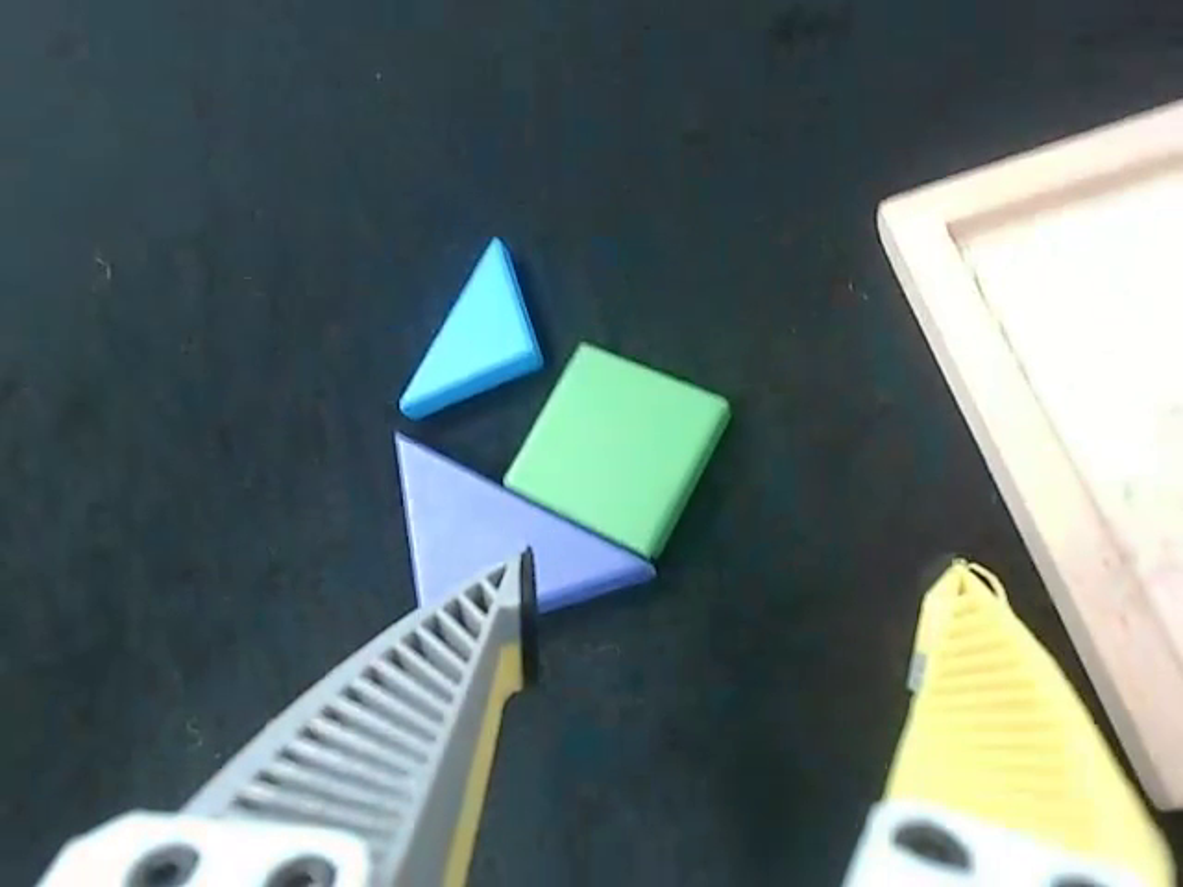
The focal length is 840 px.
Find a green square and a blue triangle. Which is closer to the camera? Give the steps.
Green square: pixel (614, 449), depth ≈ 16.3 cm
Blue triangle: pixel (475, 337), depth ≈ 18.4 cm
Compare the depths: 16.3 < 18.4
Closer: green square
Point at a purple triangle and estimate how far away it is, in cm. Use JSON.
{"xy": [485, 527], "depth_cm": 16.5}
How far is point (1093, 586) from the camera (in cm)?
13.6
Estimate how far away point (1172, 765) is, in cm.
12.4
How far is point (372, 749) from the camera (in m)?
0.088
